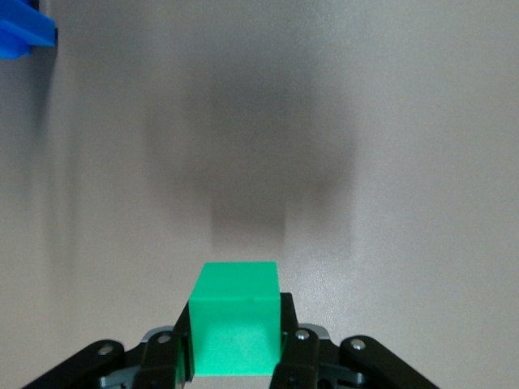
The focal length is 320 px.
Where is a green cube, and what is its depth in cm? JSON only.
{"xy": [235, 301], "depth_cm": 11.9}
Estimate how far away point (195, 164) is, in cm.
21.5
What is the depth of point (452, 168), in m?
0.199
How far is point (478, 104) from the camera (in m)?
0.194
